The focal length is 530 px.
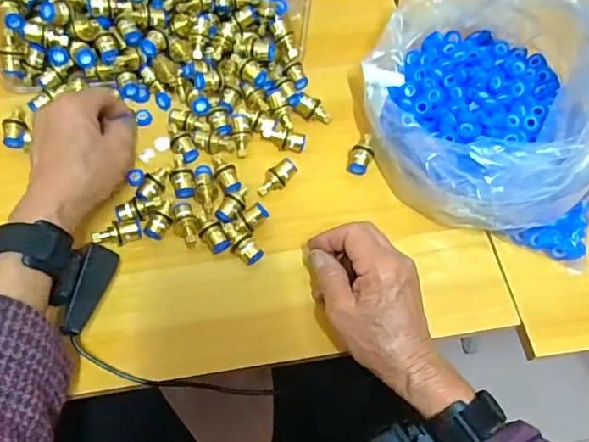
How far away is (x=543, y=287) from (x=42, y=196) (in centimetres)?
40.5

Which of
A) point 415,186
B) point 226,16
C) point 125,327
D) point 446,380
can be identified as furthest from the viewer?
point 226,16

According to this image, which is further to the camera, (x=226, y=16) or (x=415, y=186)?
(x=226, y=16)

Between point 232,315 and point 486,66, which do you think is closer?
point 232,315

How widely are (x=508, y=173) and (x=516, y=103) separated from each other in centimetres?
9.4

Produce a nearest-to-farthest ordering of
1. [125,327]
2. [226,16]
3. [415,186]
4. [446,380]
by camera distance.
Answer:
[446,380], [125,327], [415,186], [226,16]

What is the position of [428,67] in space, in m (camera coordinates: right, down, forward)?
(0.126, -0.144, 0.520)

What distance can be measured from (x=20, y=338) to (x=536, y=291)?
15.66 inches

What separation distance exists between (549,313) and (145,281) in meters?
0.338

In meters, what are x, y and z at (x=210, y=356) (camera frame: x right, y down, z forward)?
(-0.068, 0.110, 0.415)

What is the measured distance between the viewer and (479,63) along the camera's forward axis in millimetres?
509

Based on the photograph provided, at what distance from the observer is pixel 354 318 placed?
37.8 cm

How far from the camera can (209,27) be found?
0.523 metres

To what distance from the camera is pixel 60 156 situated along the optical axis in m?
0.371

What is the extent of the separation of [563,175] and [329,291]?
20.7 centimetres

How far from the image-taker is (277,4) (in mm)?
544

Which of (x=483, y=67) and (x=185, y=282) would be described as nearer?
(x=185, y=282)

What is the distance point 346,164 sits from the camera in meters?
0.512

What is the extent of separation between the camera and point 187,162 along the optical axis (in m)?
0.483

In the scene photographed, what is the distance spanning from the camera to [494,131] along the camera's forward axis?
18.29 inches

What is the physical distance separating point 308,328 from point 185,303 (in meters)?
0.105

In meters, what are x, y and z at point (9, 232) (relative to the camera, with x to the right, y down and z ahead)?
(-0.189, 0.008, 0.341)

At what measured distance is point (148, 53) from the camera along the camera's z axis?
19.72 inches
